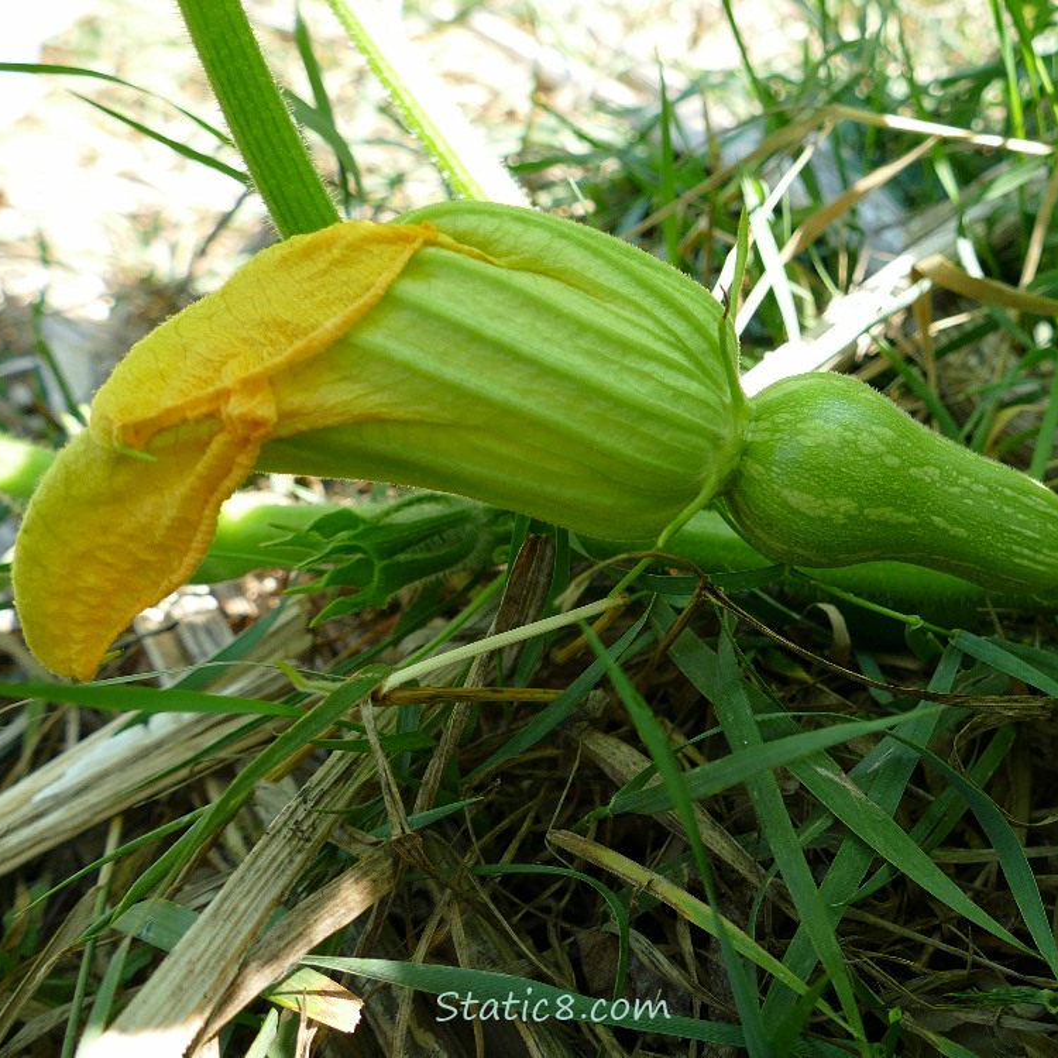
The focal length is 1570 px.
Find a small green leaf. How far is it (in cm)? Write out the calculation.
Position in the image: (392, 549)
Opposite edges: (295, 590), (493, 522)
Apparent size = sqrt((493 - 295)^2 + (590 - 522)^2) = 209 px
True size ≈ 3.6 cm
Depth = focal length * true size / apparent size = 1570 * 3.6 / 209 = 27.0 cm
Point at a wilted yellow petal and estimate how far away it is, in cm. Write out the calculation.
Position in the image: (184, 439)
Opposite edges: (28, 643), (353, 225)
Apparent size = sqrt((353 - 28)^2 + (643 - 225)^2) = 529 px
True size ≈ 6.9 cm
Depth = focal length * true size / apparent size = 1570 * 6.9 / 529 = 20.5 cm
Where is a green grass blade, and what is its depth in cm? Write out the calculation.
Position in the image: (749, 765)
Opposite edges: (610, 810), (937, 710)
Apparent size = sqrt((937 - 610)^2 + (810 - 710)^2) = 342 px
True size ≈ 4.9 cm
Depth = focal length * true size / apparent size = 1570 * 4.9 / 342 = 22.5 cm
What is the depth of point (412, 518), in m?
0.273
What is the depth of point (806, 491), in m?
0.229
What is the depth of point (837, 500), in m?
0.230
